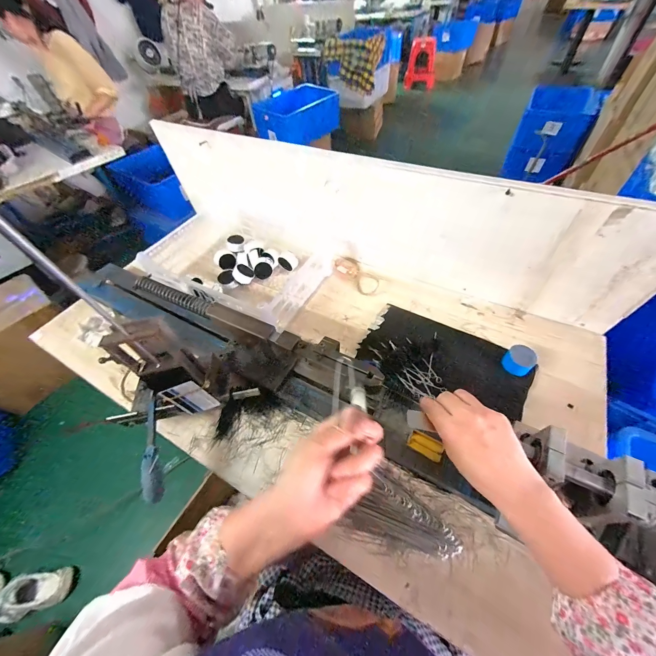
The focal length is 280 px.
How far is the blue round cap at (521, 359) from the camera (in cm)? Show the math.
Edge pixels: (501, 360), (537, 360)
True size ≈ 7.0 cm
Apparent size = 537 − 501 = 36 px
Distance from the camera = focal length × true size / apparent size = 280 × 7.0 / 36 = 54.4 cm
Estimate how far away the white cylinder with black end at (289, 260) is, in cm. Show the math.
Edge pixels: (277, 260), (298, 260)
True size ≈ 5.8 cm
Apparent size = 298 − 277 = 21 px
Distance from the camera = focal length × true size / apparent size = 280 × 5.8 / 21 = 77.3 cm
